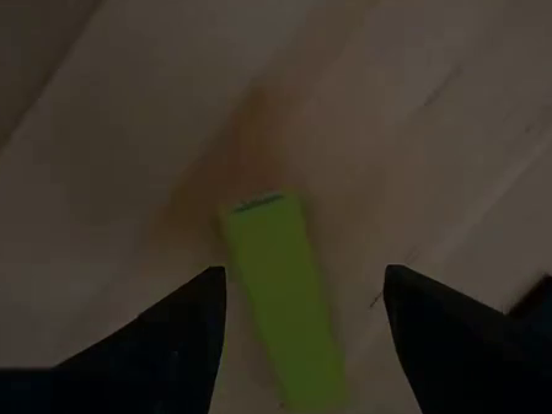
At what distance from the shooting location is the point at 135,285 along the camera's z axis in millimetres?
144

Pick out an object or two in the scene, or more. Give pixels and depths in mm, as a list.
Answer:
- yellow-green block (285,320): 141 mm

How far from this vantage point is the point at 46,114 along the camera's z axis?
4.88 inches

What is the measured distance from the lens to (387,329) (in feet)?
0.541

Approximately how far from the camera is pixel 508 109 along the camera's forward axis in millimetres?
144

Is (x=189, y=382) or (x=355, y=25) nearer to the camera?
(x=189, y=382)

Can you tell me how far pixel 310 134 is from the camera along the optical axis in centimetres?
13.7

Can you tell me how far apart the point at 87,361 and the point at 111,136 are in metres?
0.090

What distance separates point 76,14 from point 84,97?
0.024 meters

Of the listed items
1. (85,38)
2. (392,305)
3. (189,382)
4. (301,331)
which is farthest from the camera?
(301,331)

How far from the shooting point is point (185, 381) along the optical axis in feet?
0.235

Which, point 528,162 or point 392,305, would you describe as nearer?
point 392,305

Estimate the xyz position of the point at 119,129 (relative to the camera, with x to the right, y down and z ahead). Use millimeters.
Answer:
(-51, -25, 128)

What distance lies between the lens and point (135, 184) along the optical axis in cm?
13.4

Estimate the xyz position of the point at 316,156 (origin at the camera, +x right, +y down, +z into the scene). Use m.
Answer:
(0.014, -0.017, 0.139)

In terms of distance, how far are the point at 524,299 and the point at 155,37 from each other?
176 mm

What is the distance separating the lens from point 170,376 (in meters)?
0.065

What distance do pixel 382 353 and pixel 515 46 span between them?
12.6 cm
